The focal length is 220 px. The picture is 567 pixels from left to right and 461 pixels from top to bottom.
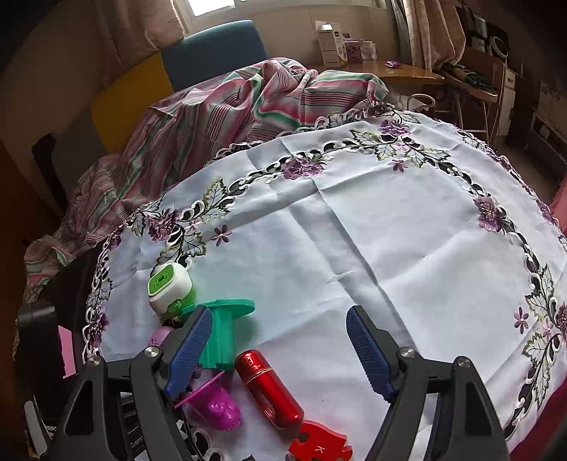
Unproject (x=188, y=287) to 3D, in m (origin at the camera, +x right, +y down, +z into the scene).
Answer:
(-0.089, 0.039, 0.200)

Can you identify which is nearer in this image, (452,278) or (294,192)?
(452,278)

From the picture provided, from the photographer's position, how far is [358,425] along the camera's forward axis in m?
0.119

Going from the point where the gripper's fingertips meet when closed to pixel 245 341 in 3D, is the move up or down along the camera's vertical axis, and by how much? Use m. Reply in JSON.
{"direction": "down", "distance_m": 0.051}

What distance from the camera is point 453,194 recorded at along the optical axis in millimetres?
216

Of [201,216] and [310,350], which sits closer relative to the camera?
[310,350]

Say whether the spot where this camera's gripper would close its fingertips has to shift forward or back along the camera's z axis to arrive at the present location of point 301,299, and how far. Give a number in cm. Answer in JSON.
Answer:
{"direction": "forward", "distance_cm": 7.0}

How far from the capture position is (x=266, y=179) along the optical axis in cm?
31.1

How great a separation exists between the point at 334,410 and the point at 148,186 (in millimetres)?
623

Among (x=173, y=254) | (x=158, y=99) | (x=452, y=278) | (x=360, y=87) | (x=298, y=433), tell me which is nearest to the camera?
(x=298, y=433)

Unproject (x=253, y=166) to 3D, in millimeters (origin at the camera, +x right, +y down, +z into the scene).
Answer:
(-42, -135, 343)

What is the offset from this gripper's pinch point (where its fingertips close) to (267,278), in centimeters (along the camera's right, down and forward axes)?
(-1.2, -0.5, 9.2)

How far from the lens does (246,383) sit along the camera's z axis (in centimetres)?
14.7

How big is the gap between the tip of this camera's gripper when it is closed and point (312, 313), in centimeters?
7.0

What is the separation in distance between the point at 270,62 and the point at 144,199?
0.484m

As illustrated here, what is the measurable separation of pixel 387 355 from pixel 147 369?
9.1 cm

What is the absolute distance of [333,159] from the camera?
302 millimetres

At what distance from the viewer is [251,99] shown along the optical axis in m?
0.400

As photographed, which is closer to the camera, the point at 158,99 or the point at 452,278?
the point at 452,278

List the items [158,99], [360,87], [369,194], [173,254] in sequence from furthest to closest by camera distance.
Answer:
1. [158,99]
2. [360,87]
3. [173,254]
4. [369,194]

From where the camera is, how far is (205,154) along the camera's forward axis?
42.9 cm

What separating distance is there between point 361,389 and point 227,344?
118 millimetres

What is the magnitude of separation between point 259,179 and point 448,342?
1.029ft

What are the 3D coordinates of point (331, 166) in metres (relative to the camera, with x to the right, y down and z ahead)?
(0.077, -0.117, 0.293)

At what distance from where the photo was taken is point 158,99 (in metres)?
0.586

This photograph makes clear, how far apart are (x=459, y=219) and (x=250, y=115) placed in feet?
1.382

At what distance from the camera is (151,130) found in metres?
0.500
